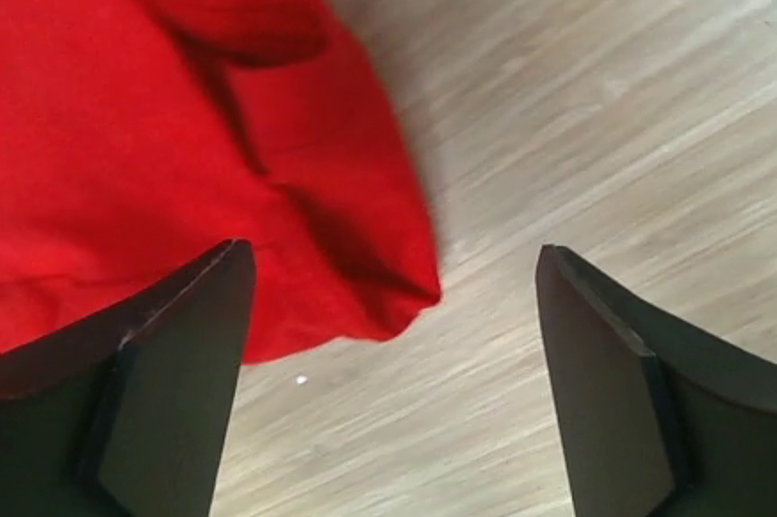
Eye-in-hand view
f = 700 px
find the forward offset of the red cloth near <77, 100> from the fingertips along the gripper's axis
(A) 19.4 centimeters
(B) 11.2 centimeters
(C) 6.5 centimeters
C
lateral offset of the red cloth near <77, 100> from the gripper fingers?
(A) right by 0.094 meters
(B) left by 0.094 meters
B
